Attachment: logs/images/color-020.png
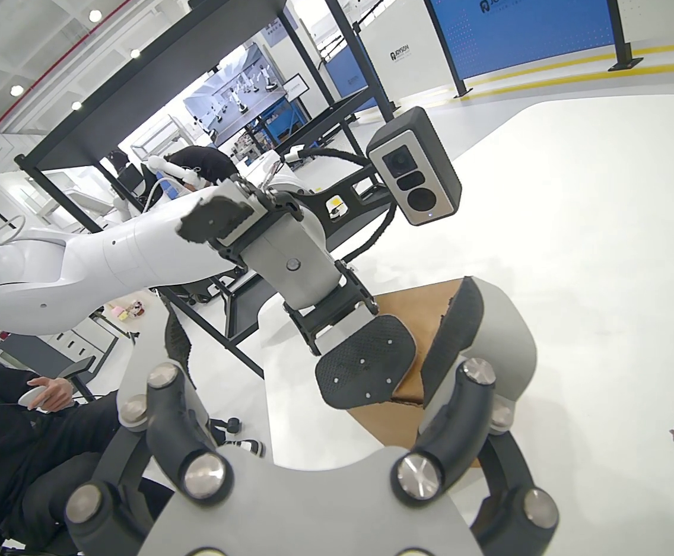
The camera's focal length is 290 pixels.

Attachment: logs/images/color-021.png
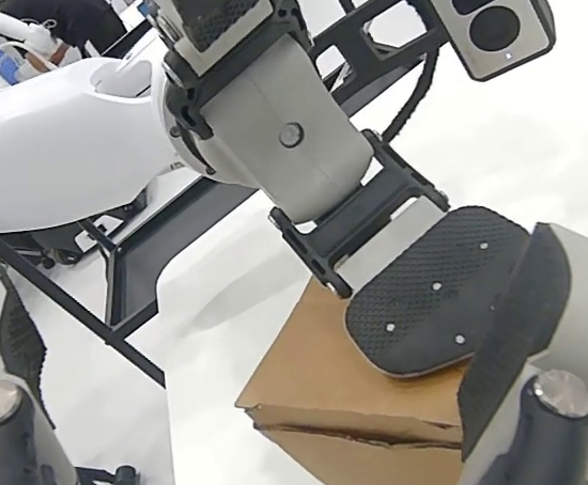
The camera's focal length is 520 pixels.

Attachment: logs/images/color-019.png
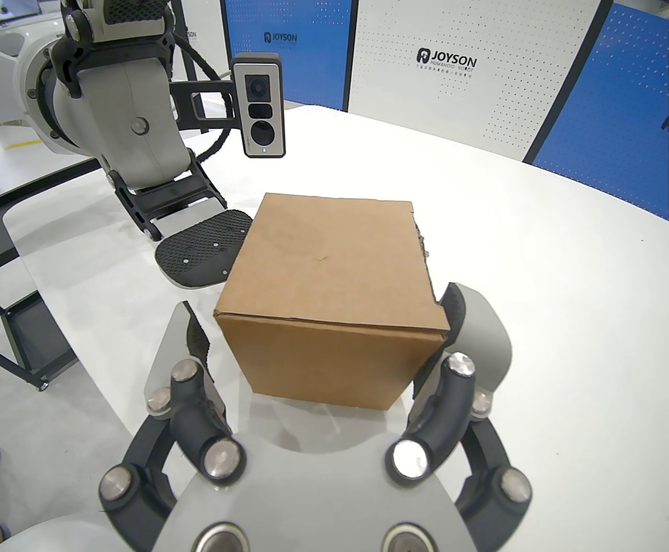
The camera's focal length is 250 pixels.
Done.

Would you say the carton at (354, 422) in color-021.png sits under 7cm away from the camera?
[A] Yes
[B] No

[B]

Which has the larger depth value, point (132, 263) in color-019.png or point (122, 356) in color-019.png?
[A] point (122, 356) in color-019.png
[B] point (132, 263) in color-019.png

[B]

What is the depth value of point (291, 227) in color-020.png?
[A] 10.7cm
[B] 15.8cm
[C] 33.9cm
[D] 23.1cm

[B]

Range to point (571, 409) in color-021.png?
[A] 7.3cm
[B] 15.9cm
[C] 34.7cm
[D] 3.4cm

[A]

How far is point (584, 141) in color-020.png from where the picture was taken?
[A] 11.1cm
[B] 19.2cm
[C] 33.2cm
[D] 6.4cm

[C]

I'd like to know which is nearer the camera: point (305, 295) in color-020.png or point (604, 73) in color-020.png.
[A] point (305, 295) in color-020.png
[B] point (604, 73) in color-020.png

[A]

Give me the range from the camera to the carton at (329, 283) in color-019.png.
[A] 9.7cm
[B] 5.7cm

[A]

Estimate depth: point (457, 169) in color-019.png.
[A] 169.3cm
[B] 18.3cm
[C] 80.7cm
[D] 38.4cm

[D]

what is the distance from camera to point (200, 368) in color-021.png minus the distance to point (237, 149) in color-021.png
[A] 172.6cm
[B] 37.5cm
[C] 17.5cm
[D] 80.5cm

[C]

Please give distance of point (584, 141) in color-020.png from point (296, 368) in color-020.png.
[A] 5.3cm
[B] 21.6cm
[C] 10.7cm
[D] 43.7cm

[D]

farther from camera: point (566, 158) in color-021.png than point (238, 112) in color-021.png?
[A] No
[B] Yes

[B]

